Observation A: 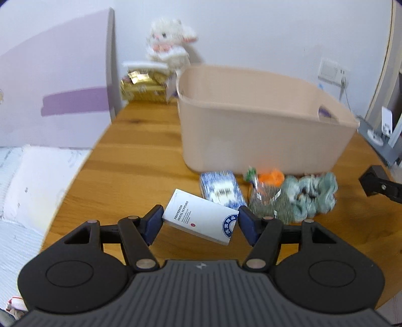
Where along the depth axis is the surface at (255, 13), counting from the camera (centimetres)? 44.8 centimetres
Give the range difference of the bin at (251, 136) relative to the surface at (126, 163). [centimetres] -6.6 centimetres
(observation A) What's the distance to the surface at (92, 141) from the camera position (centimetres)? 65.4 centimetres
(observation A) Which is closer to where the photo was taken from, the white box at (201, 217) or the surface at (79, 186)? the white box at (201, 217)
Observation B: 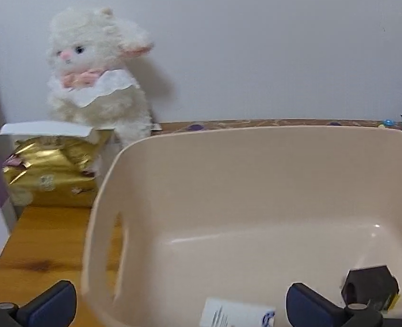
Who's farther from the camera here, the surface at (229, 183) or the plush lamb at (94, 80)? the plush lamb at (94, 80)
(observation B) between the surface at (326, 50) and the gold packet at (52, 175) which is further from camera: the surface at (326, 50)
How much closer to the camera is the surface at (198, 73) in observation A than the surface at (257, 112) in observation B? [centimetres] 27.8 centimetres
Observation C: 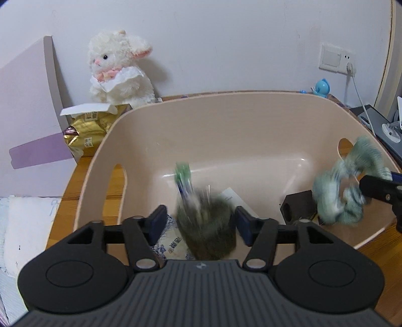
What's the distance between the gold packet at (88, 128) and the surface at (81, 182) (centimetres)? 10.4 centimetres
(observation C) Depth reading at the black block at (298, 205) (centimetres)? 19.8 centimetres
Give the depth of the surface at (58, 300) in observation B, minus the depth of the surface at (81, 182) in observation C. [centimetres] -17.4 centimetres
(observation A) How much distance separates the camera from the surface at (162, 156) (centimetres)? 29.3 centimetres
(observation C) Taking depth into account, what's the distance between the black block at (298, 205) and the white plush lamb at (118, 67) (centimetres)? 40.8 centimetres
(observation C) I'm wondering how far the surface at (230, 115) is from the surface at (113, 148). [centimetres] 14.7 centimetres
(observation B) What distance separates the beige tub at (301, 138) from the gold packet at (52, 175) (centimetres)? 28.5 centimetres
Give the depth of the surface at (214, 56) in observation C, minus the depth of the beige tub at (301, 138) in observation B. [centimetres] 11.4 centimetres
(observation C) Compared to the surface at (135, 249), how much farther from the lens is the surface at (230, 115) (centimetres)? 16.6 centimetres
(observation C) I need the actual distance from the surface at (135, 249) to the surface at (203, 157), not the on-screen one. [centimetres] 21.4 centimetres
